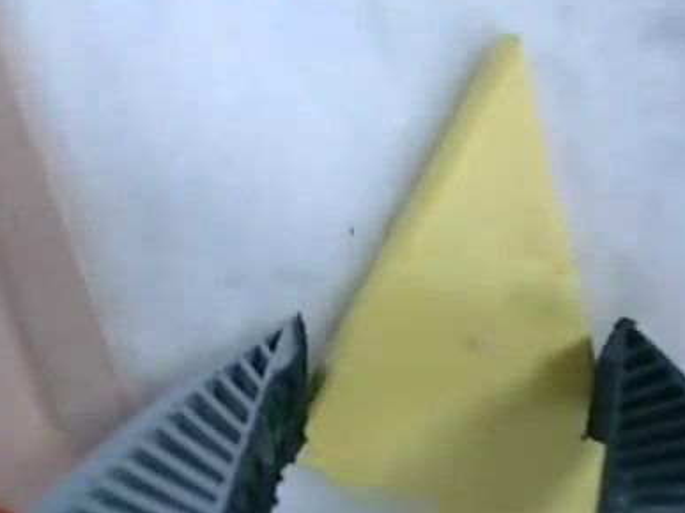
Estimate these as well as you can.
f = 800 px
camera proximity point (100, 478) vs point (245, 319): point (100, 478)
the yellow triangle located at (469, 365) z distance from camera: 11.8 cm
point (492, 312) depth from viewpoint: 11.5 cm
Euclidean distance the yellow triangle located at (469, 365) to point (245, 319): 3.4 cm
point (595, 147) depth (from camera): 11.7 cm
